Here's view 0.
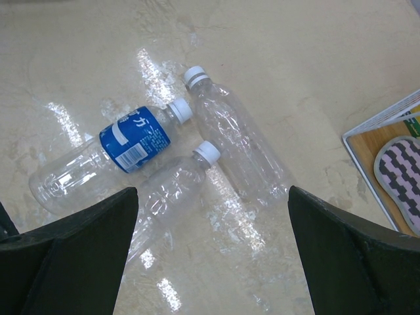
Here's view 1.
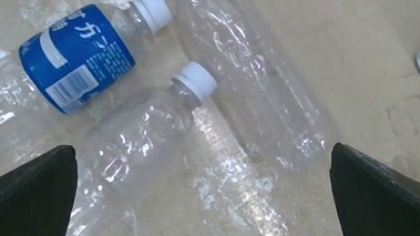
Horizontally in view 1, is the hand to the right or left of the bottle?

right

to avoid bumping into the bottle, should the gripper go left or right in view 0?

right

